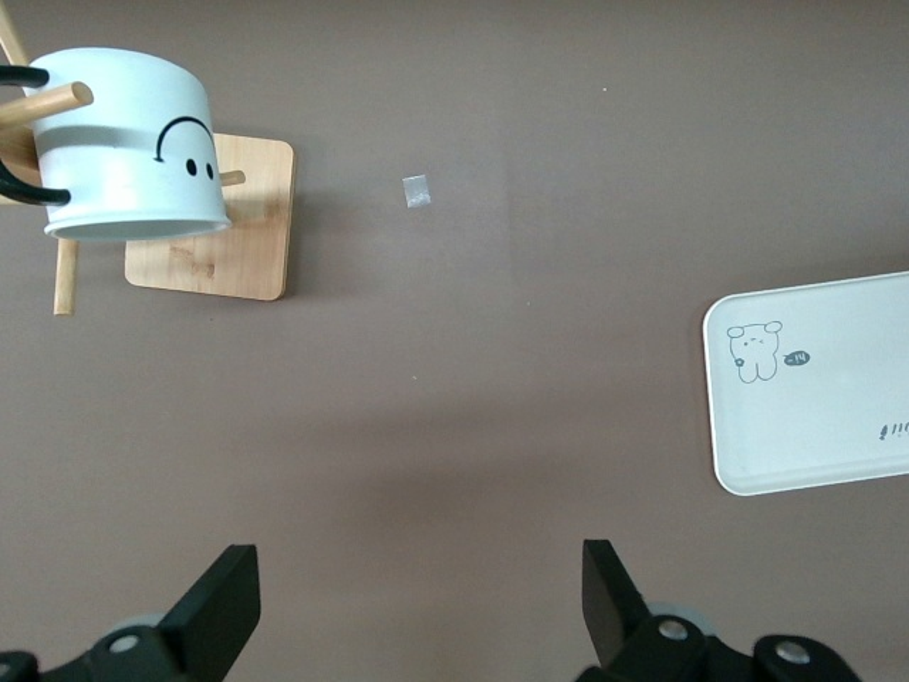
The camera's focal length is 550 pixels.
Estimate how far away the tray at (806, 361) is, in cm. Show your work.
Physical span ≈ 21.8 cm
Edge pixels: (801, 287), (825, 484)
Span in the image = √((825 - 801)² + (484 - 287)²) = 198 px
Distance from the camera = focal length · physical span / span in the image = 550 · 21.8 / 198 = 60.6 cm
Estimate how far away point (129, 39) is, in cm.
54.0
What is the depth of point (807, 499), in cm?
60.1
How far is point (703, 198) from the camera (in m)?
0.568
